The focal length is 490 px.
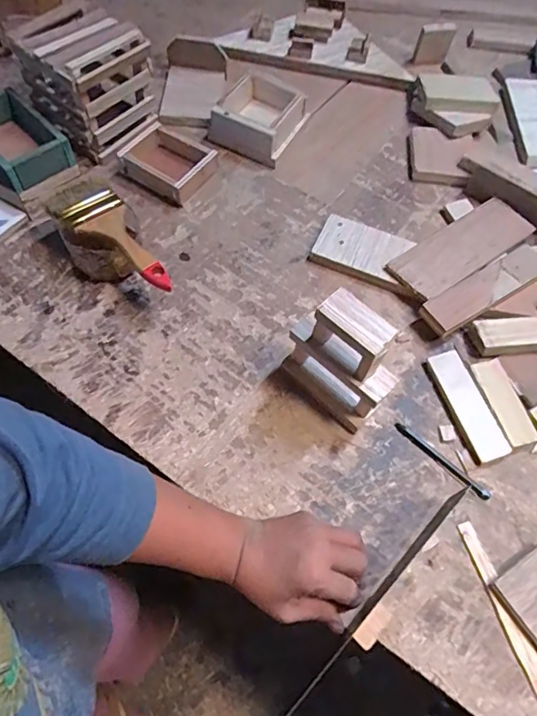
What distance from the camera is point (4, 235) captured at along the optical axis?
0.614 m

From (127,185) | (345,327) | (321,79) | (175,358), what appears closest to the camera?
(345,327)

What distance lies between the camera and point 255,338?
1.883 feet

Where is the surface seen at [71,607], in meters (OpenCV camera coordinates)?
(-0.216, 0.274, 0.538)

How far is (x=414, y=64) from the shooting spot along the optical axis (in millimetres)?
820

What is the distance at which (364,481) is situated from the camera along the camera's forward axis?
0.505 m

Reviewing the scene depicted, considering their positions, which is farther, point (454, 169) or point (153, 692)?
point (153, 692)

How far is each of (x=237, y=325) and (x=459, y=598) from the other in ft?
1.189

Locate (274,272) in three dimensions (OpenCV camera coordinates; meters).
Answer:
(0.008, -0.108, 0.621)

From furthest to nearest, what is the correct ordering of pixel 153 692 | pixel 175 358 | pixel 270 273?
pixel 153 692, pixel 270 273, pixel 175 358

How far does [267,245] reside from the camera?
637 millimetres

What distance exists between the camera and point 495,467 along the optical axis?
20.32 inches

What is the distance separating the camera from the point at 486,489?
50.5 cm

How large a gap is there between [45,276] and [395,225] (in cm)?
45.8

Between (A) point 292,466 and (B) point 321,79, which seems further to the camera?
(B) point 321,79

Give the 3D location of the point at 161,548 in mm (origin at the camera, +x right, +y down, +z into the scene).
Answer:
(-85, 152, 390)

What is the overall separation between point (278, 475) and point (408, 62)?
730 millimetres

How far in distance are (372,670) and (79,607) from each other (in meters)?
0.773

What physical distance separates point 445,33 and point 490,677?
2.878ft

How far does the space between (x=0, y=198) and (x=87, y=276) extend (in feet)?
0.563

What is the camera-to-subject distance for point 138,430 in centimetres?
51.7

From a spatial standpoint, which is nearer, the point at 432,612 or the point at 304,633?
the point at 432,612

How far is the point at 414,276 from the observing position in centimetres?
59.2
